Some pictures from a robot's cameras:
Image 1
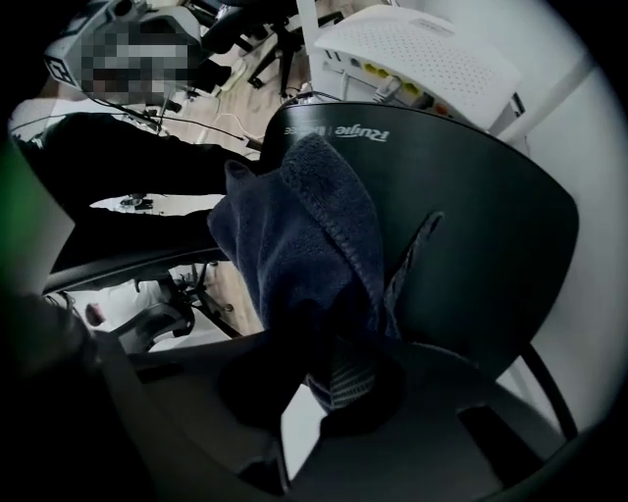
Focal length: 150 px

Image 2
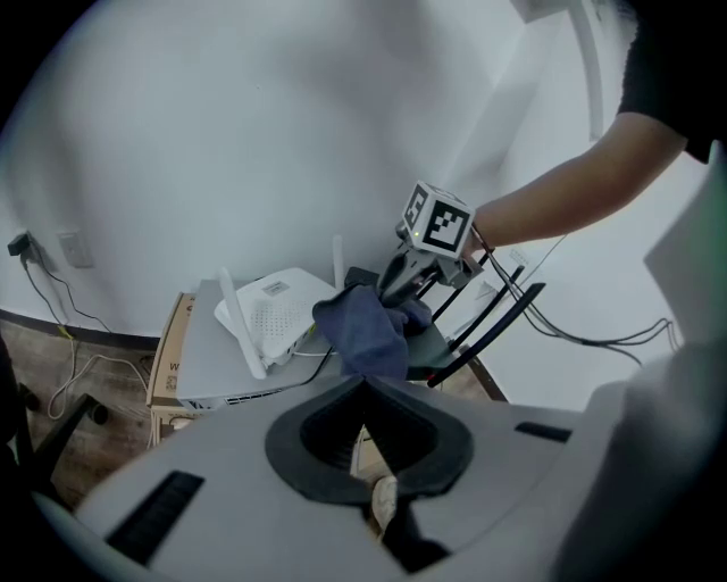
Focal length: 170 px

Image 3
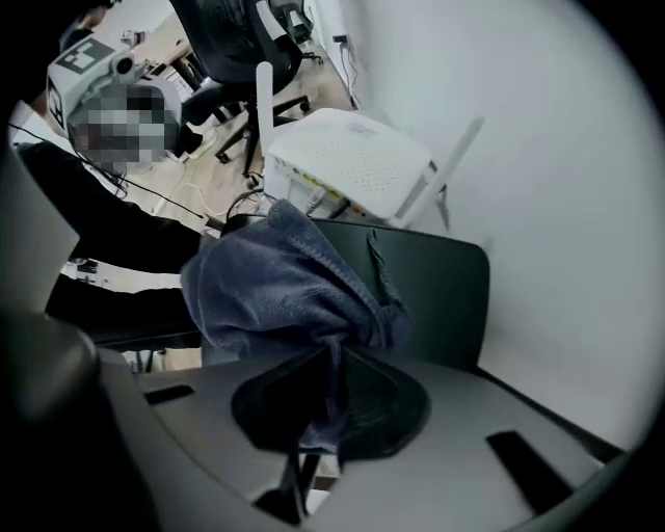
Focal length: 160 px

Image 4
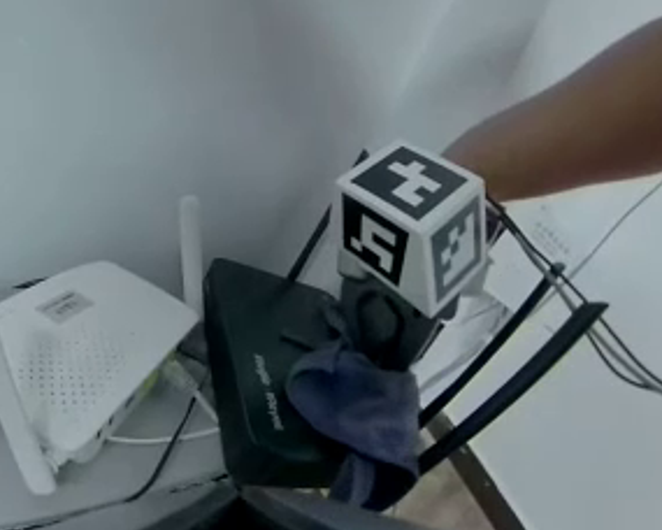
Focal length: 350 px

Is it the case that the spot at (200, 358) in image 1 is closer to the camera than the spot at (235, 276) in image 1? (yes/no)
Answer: Yes.
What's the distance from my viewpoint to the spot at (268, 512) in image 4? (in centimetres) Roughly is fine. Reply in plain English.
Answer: The distance between the lens and the spot at (268, 512) in image 4 is 8 centimetres.
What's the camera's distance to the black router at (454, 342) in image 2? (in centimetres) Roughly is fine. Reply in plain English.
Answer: The estimated depth of the black router at (454, 342) in image 2 from the camera is 29 centimetres.
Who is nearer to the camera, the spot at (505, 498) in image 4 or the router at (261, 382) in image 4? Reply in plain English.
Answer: Of the spot at (505, 498) in image 4 and the router at (261, 382) in image 4, the lower depth value goes to the router at (261, 382) in image 4.
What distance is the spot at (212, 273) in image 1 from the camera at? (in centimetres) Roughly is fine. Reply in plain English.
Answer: The spot at (212, 273) in image 1 lies at roughly 110 centimetres from the camera.
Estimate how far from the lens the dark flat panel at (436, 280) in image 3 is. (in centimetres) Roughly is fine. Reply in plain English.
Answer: Measured from the camera, the dark flat panel at (436, 280) in image 3 is 11 centimetres away.
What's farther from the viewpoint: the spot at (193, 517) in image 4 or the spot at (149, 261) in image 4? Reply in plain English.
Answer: Seen from the camera, of the spot at (193, 517) in image 4 and the spot at (149, 261) in image 4 the further one is the spot at (149, 261) in image 4.
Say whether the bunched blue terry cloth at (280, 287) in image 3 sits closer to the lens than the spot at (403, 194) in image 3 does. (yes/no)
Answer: Yes.
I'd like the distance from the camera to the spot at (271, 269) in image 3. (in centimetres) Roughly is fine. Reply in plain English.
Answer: The scene depth at the spot at (271, 269) in image 3 is 11 centimetres.
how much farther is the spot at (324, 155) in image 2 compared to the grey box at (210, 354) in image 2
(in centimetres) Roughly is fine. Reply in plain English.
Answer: The front-to-back separation from the grey box at (210, 354) in image 2 back to the spot at (324, 155) in image 2 is 8 centimetres.
